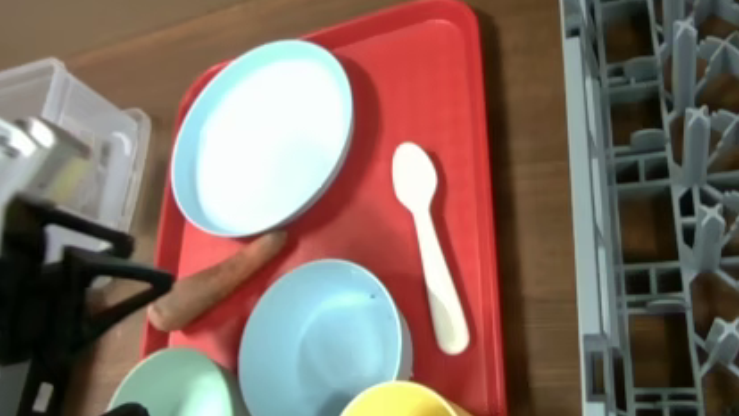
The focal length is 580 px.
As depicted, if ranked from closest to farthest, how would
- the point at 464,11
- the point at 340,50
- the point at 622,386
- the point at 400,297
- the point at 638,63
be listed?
the point at 622,386 < the point at 638,63 < the point at 400,297 < the point at 464,11 < the point at 340,50

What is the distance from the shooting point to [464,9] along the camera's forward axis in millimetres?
457

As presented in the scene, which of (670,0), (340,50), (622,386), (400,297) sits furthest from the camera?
(340,50)

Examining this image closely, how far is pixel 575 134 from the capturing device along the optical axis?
28.3 centimetres

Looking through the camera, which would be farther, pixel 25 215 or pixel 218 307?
pixel 218 307

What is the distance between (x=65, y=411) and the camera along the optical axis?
1.715 feet

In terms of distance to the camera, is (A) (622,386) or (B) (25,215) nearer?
(A) (622,386)

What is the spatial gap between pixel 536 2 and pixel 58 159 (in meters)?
0.35

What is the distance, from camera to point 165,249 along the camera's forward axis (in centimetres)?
52.0

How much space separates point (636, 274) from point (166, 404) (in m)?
0.34

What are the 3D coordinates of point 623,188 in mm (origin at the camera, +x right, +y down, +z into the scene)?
(158, -12, 344)

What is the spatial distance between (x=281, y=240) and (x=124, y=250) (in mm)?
111

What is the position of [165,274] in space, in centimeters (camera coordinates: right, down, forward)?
(-13.3, 4.4, 39.5)

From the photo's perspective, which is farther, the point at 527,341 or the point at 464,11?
the point at 464,11

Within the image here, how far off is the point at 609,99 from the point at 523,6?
12.5 centimetres

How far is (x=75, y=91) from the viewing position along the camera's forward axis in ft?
1.77

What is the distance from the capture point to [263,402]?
0.39 metres

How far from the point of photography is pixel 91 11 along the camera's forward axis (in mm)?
656

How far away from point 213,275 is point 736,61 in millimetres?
393

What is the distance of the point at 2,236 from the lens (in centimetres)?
33.5

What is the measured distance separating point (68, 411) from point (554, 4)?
528 mm

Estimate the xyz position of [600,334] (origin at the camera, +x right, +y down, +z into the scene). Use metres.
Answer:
(0.102, 0.056, 0.245)

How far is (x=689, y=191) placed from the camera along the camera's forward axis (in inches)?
12.96
